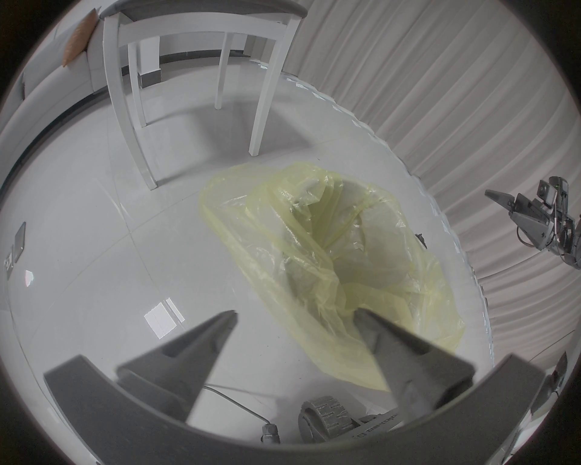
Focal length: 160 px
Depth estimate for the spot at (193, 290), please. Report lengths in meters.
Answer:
I'd say 0.289 m.
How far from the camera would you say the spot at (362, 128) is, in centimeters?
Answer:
Roughly 101.8 cm from the viewpoint.
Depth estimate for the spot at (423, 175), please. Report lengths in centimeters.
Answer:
Maybe 96.4 cm.
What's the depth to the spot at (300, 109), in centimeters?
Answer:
Its depth is about 78.9 cm.
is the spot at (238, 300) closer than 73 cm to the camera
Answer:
Yes
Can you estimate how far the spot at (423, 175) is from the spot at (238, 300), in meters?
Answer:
Straight line: 1.454 m.
